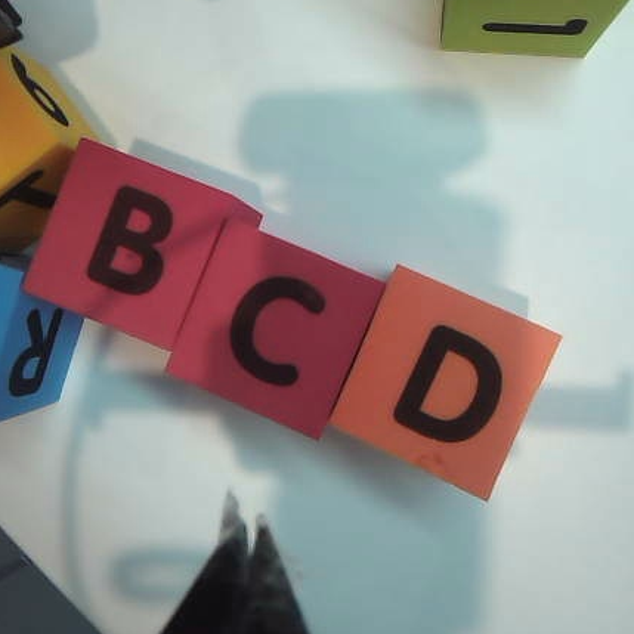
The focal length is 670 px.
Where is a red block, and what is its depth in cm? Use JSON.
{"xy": [133, 228], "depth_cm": 20.1}
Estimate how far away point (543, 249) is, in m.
0.236
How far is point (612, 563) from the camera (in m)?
0.231
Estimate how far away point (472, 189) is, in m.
0.239
